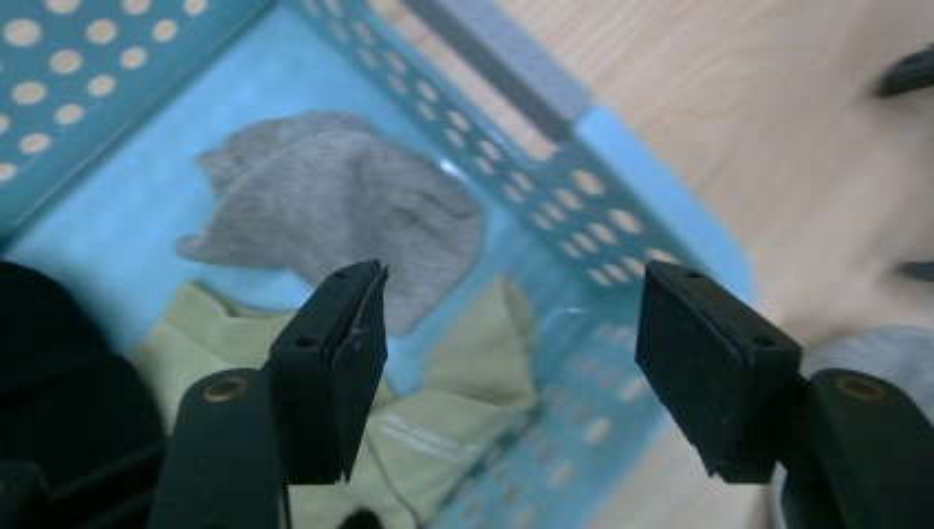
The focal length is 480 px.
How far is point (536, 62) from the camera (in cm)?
12.1
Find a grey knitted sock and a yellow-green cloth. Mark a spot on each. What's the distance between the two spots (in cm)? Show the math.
Grey knitted sock: at (335, 201), depth ≈ 16.4 cm
Yellow-green cloth: at (432, 428), depth ≈ 16.3 cm
Difference in the image plane ≈ 8.4 cm
Depth difference = 16.4 - 16.3 = 0.1 cm
Distance = √(difference in the image plane² + depth difference²) = √(8.4² + 0.1²) = 8.4 cm
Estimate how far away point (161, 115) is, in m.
0.19
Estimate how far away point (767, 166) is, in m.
0.21
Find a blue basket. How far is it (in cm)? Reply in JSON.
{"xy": [137, 78], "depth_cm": 17.8}
